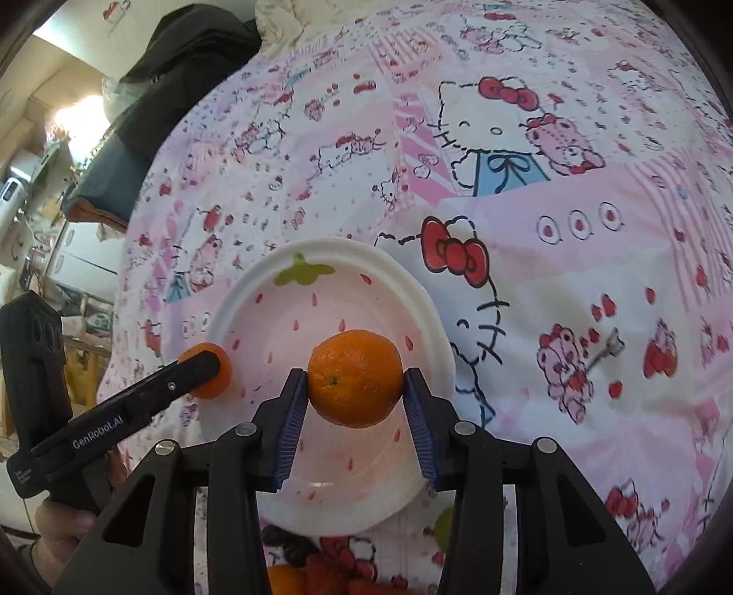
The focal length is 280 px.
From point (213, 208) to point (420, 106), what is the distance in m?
0.252

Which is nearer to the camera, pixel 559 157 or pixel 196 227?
pixel 559 157

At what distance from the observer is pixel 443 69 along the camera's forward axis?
0.628ft

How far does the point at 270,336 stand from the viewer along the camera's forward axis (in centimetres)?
21.4

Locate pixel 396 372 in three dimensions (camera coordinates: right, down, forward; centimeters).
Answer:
(1.7, 2.7, 11.1)

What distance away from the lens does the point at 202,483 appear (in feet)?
0.192

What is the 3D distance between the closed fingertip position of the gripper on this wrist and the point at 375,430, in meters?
0.049

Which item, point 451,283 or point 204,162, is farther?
point 204,162

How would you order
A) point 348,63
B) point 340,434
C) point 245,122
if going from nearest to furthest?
point 340,434 < point 348,63 < point 245,122

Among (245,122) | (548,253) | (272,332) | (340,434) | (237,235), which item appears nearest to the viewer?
(548,253)

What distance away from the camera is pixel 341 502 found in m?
0.141

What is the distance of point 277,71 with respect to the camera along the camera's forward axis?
1.334 ft

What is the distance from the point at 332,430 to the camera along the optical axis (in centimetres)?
17.1

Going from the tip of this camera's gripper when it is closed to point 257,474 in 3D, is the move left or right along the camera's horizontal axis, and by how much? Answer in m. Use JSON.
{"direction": "left", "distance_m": 0.026}

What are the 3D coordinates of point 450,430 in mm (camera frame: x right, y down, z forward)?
(28, 37, 73)

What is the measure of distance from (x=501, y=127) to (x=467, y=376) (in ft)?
0.552

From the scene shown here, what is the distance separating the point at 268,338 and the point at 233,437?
0.491 ft

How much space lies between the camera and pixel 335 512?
0.135 meters

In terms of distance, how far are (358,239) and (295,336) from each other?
0.084m

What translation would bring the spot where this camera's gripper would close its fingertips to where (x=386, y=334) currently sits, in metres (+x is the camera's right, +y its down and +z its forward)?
(0.018, -0.018, 0.042)

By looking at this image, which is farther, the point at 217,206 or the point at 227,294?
the point at 217,206

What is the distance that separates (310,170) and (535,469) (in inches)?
10.27

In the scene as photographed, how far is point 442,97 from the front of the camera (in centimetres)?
18.4

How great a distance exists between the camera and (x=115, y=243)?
5.791 feet

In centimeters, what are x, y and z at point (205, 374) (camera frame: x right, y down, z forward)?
(-9.6, 4.5, 15.9)

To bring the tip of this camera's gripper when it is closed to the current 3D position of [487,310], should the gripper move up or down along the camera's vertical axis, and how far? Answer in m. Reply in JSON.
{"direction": "up", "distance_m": 0.033}

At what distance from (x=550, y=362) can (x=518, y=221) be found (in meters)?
0.078
